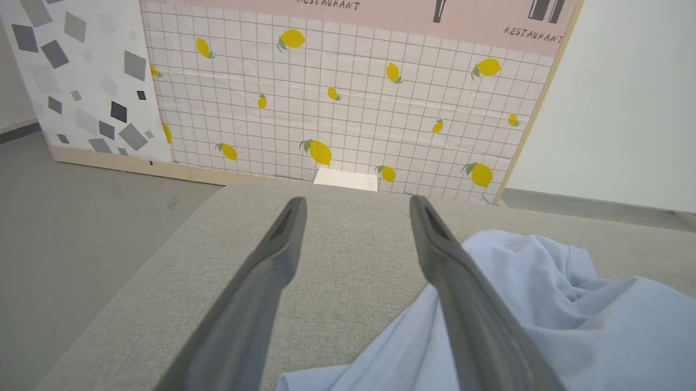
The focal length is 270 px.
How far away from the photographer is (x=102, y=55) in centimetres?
80.0

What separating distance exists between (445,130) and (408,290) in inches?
26.79

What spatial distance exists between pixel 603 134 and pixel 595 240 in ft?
2.915

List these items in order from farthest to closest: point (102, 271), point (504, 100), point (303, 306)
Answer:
point (504, 100) → point (102, 271) → point (303, 306)

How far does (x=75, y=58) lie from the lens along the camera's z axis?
80.9cm

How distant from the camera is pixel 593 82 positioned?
2.954ft

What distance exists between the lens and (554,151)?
103.1 centimetres

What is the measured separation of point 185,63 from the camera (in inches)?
31.66

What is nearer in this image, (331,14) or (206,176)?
(331,14)

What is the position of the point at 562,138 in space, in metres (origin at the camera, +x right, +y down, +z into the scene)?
(0.831, -0.184, 1.005)

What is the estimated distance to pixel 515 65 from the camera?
73.7 cm

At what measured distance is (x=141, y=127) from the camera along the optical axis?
3.011 feet

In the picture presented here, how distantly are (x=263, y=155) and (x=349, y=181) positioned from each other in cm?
31.7

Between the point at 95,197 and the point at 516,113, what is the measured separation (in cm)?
140.0

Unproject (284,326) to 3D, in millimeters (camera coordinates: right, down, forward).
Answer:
(-54, 124, 234)

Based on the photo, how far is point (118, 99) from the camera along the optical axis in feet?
2.857

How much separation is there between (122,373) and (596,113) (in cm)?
139.0

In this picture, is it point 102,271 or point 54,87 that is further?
point 54,87

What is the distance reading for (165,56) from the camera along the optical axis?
0.797 metres

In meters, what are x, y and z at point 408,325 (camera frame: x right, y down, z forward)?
(0.057, 0.127, 0.242)

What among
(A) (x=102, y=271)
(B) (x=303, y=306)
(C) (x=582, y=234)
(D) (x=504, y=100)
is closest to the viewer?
(B) (x=303, y=306)

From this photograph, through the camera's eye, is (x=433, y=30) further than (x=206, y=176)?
No

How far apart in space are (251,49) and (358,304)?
77.8cm
